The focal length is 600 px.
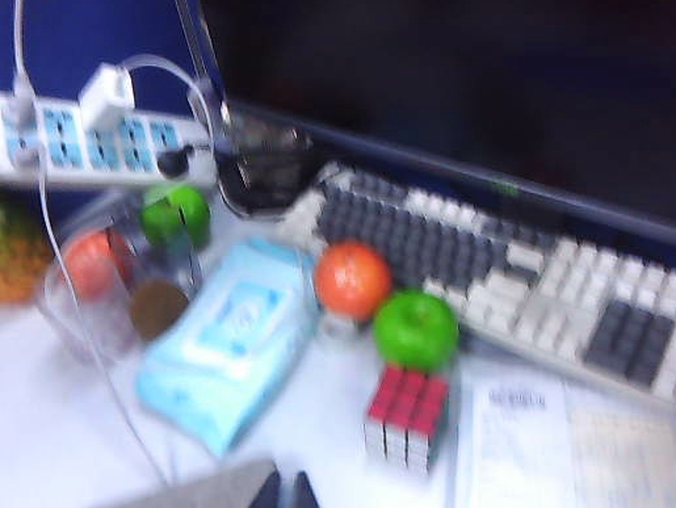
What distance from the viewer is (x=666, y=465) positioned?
48.6 cm

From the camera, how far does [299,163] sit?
73.1cm

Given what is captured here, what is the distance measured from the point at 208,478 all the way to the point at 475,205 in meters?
0.396

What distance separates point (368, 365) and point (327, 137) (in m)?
0.228

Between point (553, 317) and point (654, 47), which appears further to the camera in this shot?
point (553, 317)

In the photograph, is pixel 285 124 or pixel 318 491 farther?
pixel 285 124

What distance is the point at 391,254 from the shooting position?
25.13 inches

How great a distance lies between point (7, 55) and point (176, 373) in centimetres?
39.5

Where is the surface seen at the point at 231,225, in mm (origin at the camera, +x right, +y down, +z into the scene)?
(-136, -37, 761)

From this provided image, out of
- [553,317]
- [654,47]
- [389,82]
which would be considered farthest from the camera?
[553,317]

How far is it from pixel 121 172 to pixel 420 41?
0.415m

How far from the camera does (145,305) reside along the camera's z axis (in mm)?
588

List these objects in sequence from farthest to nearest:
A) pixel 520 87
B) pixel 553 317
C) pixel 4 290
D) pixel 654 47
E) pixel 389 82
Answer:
pixel 4 290
pixel 553 317
pixel 389 82
pixel 520 87
pixel 654 47

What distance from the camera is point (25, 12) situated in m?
0.641

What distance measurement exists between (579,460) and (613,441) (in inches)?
1.39

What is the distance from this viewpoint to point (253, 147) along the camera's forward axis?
2.346 ft

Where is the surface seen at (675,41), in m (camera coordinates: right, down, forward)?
(0.197, -0.124, 0.347)

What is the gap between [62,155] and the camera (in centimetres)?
66.1

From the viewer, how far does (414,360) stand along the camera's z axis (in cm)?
53.4

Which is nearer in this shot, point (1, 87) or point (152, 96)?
point (1, 87)

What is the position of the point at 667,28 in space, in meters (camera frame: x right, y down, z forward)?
(0.191, -0.131, 0.344)

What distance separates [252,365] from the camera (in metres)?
0.556

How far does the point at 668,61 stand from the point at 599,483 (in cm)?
32.3
